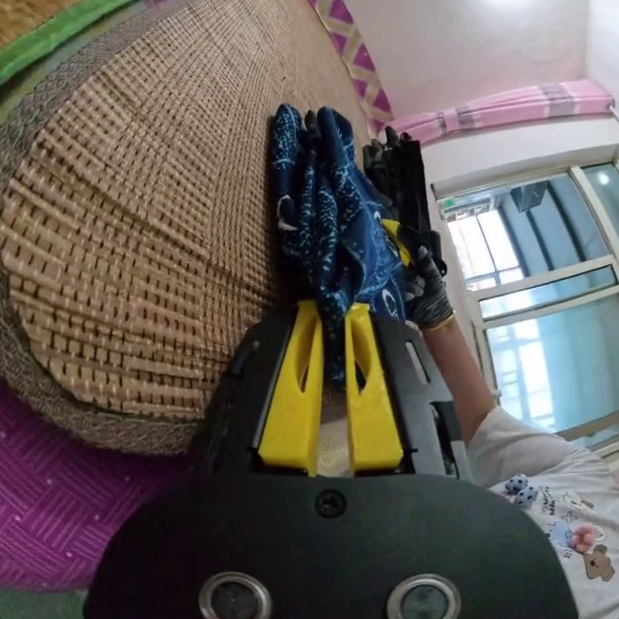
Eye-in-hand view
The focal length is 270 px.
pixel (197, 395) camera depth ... 13.4 centimeters.
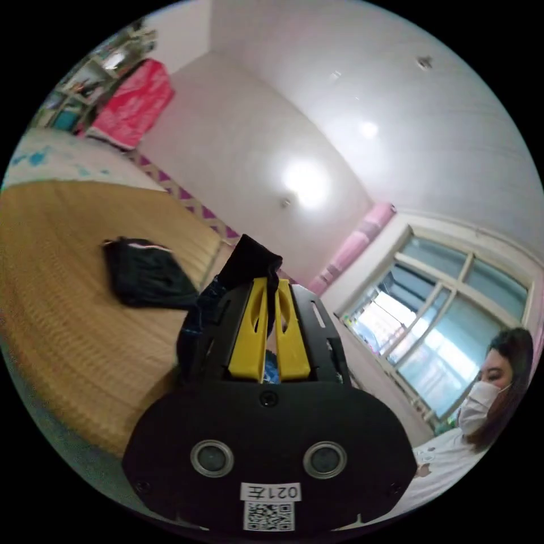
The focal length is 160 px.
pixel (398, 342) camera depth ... 153.0 centimeters.
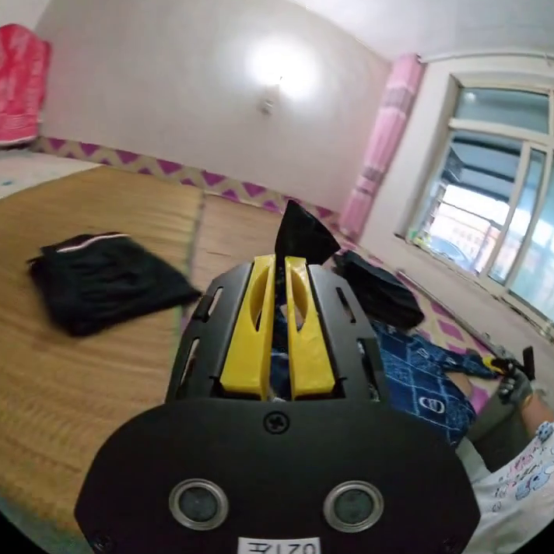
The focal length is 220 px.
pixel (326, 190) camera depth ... 246.0 centimeters.
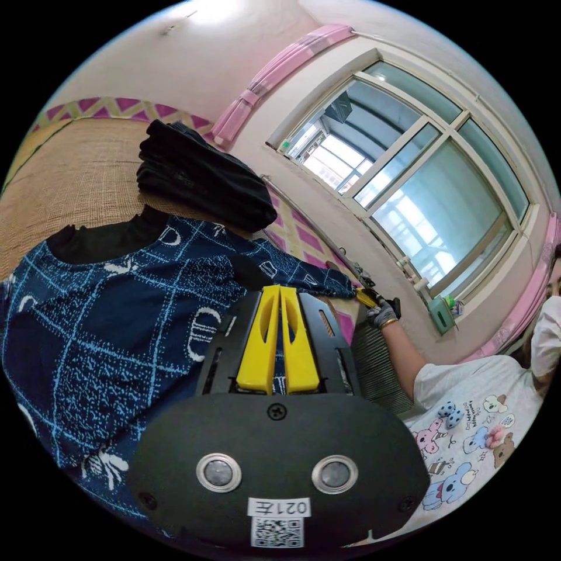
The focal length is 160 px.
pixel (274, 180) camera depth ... 133.6 centimeters.
